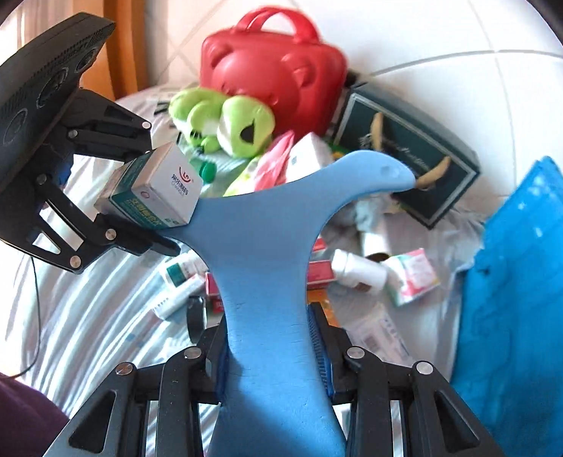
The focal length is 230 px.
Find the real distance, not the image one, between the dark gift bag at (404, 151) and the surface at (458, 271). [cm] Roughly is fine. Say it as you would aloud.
twenty-five centimetres
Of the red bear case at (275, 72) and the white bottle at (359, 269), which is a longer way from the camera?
the red bear case
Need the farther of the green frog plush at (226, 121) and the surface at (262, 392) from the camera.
the green frog plush at (226, 121)
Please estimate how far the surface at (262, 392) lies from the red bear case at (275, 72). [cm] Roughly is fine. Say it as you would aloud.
forty-four centimetres
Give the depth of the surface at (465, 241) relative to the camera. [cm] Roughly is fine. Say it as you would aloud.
forty-two centimetres
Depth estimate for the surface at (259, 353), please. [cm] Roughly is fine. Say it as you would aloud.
eight centimetres
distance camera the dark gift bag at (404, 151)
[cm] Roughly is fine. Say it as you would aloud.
thirty-seven centimetres
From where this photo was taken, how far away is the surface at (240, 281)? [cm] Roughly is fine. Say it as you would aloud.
ten centimetres
